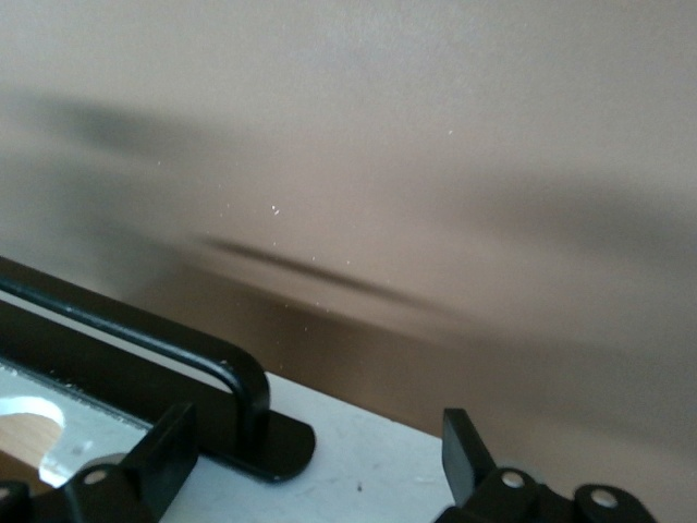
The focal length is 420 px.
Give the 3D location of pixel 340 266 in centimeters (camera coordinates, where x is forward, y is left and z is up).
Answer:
(28.1, 0.7, -0.2)

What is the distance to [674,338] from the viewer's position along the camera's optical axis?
0.745 ft

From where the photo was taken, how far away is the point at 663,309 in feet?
0.736

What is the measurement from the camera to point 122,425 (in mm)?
156

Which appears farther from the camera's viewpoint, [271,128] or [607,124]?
[271,128]

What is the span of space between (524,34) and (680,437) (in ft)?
0.795

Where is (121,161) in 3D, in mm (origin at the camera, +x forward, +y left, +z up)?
(314, 172, 76)

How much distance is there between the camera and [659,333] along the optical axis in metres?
0.229

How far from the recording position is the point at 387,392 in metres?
0.302

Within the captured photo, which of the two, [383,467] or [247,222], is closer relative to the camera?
[383,467]

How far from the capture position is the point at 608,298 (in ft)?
0.759

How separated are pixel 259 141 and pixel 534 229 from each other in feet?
0.575

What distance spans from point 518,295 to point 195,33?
0.255 metres

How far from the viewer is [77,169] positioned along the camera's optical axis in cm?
33.0

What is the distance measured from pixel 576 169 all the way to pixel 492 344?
113mm

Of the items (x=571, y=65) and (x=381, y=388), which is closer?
(x=571, y=65)

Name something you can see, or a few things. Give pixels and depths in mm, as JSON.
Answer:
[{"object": "panel", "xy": [370, 469], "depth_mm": 163}]

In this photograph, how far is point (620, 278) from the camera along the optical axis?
22.6 cm
